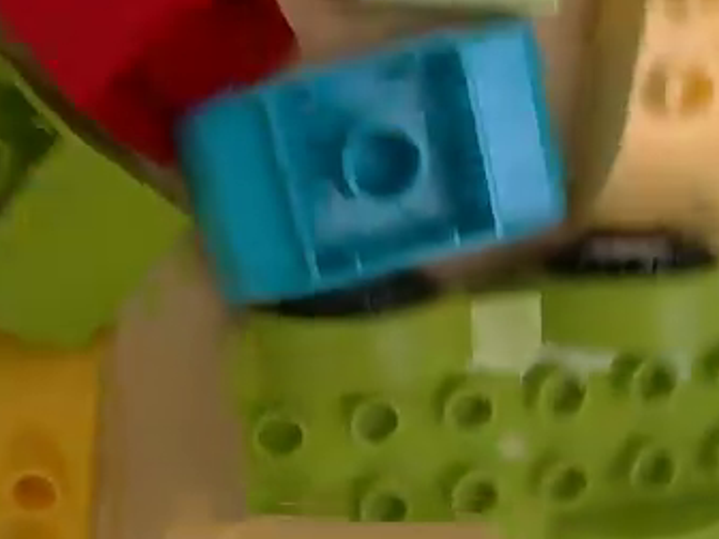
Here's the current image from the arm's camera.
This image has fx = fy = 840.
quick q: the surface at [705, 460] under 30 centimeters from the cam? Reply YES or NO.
YES.
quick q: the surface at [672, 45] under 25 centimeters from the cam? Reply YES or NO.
YES.
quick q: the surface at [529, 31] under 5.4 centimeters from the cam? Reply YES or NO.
NO.
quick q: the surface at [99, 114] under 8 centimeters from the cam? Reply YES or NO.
NO.
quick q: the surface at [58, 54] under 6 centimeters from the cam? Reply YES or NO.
NO.
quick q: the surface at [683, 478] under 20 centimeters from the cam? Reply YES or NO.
YES.
